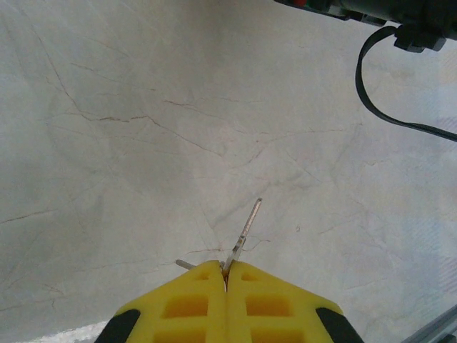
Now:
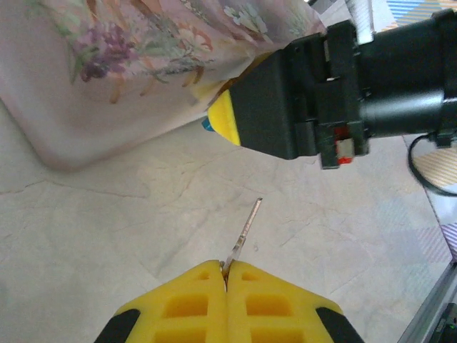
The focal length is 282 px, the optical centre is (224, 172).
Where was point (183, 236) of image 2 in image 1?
[242, 200]
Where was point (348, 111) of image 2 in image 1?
moved
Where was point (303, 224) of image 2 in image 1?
[345, 220]
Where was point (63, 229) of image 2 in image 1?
[151, 164]
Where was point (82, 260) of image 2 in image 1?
[159, 196]
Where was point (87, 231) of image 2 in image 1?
[169, 172]
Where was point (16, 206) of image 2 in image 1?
[120, 133]
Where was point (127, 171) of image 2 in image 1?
[212, 126]
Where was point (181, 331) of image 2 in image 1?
on the gripper
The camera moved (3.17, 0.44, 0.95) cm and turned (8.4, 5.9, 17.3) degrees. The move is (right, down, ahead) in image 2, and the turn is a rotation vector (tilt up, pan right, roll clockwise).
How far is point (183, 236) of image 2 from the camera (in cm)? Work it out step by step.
Match in image 1: (242, 200)
Lens distortion: small
Without the rotation = (242, 200) rotated by (-8.4, -5.9, -17.3) degrees = (227, 239)
Shift in x = 227 - 183 = 44 px
Pixels from centre = 227 - 224 = 3 px
Depth = (focal length * move right - pixels from centre * move ahead) / shift = (282 * 3.17 - 3 * 0.95) / 44 = (893.94 - 2.85) / 44 = 891.09 / 44 = 20.3 cm
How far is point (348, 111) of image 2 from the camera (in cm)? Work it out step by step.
Match in image 1: it moved, so can't triangulate
Depth: about 12.5 cm
